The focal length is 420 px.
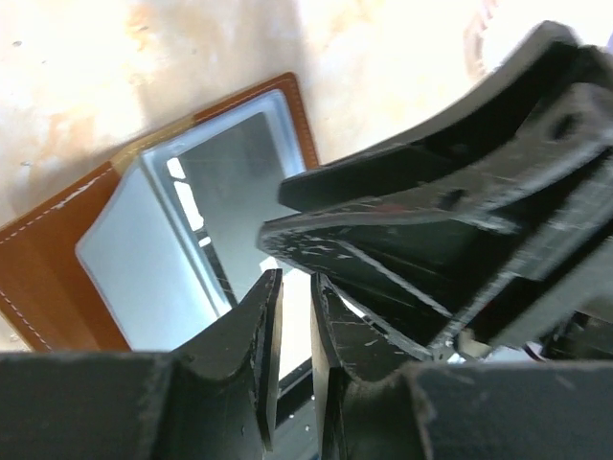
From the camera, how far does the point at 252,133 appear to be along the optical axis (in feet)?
0.62

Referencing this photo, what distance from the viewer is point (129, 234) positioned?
16.6 cm

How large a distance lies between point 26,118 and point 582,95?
0.547 feet

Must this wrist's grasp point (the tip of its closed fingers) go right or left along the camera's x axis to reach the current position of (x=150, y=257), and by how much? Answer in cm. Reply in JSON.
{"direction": "left", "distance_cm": 6.1}

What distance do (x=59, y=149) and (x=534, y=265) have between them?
0.16 meters

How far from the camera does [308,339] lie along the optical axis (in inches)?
10.67

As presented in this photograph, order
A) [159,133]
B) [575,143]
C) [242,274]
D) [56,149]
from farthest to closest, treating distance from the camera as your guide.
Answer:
[242,274], [159,133], [56,149], [575,143]

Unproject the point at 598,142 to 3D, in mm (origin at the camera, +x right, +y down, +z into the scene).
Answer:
(64, -19, 93)

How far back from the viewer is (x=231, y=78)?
183 mm

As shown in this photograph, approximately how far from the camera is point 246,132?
188 millimetres

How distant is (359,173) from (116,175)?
0.10 m

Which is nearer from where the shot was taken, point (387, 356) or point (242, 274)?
point (387, 356)

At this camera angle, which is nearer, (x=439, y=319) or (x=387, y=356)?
(x=387, y=356)

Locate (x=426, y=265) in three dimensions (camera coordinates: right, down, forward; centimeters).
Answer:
(4.3, 1.3, 14.8)

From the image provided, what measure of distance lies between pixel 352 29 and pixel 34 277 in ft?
0.63

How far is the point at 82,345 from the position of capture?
0.546ft

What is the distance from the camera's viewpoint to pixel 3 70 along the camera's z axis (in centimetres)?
13.0

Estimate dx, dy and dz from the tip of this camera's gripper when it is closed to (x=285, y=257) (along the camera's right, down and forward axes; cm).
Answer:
(-0.3, -0.8, 1.7)

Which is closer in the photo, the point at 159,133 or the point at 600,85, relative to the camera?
the point at 600,85

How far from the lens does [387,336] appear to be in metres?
0.16

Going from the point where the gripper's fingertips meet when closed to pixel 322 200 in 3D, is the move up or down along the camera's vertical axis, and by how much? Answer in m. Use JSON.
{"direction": "up", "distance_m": 0.032}

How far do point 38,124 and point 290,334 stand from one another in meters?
0.18

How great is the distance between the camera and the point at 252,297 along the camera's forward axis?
0.11 m

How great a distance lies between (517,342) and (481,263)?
35mm

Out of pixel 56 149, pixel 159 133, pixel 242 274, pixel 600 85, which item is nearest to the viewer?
pixel 600 85

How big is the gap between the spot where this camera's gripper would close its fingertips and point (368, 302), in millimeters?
33

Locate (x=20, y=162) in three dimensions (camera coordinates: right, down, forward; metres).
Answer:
(-0.100, -0.024, 0.140)
